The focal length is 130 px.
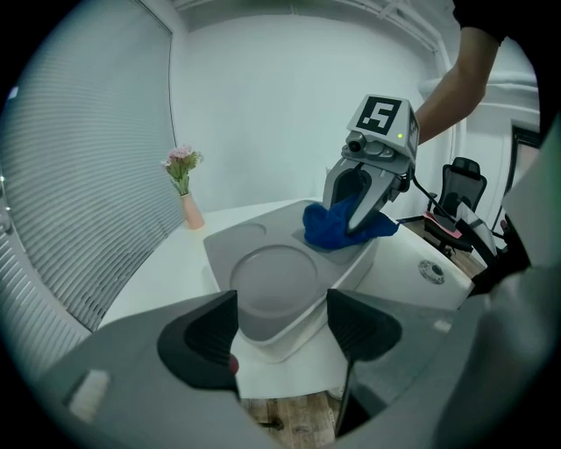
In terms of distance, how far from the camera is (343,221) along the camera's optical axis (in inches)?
6.00

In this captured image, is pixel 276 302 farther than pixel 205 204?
No

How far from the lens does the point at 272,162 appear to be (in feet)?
3.240

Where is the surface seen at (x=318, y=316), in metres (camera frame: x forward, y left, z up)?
(0.120, -0.039, -0.096)

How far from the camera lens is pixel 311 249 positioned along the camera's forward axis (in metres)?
0.163

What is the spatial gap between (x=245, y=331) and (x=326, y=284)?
0.085 metres

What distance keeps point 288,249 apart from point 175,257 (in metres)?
0.340

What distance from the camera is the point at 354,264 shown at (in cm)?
13.7

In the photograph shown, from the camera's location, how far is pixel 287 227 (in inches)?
8.41

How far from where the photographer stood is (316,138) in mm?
963

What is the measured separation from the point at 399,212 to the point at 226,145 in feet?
7.033

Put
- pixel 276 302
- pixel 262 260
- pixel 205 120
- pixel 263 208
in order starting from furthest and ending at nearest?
pixel 205 120
pixel 263 208
pixel 262 260
pixel 276 302

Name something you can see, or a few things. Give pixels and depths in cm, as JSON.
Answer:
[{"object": "cloth", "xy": [337, 229], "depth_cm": 15.0}, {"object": "box", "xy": [272, 280], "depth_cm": 13.2}]

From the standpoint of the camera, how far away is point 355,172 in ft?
0.559

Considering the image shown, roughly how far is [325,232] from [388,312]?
0.114 m

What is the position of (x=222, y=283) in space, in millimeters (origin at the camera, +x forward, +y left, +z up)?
(123, 61, -61)

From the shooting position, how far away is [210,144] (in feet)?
2.721

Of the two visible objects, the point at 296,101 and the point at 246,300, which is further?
the point at 296,101
